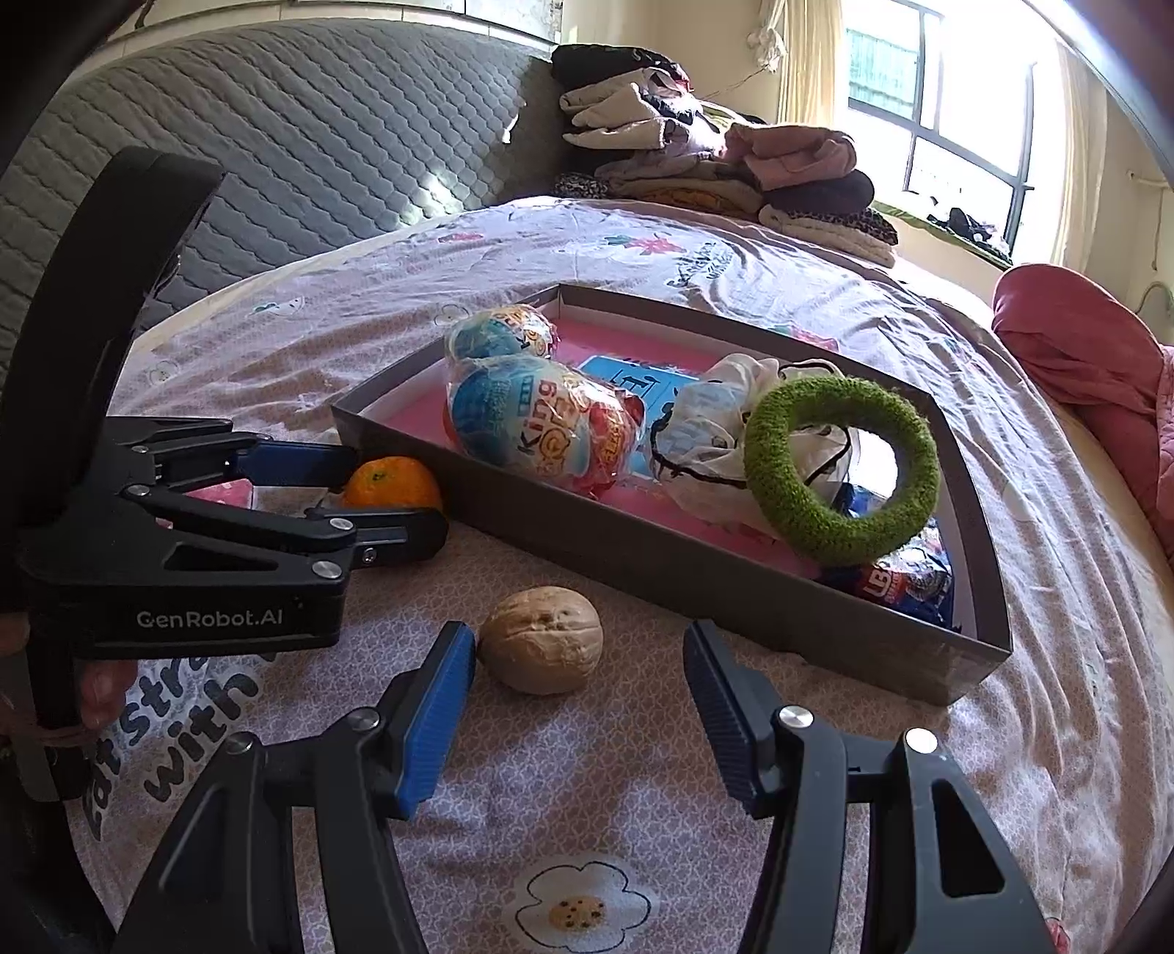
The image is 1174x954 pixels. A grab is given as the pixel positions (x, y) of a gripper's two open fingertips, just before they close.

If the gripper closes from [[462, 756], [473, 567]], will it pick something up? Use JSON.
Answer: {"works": false, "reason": "slips"}

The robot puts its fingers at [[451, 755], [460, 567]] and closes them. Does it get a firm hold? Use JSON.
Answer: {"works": false, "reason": "slips"}

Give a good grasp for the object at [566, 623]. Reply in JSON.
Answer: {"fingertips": [[540, 760], [544, 568]]}

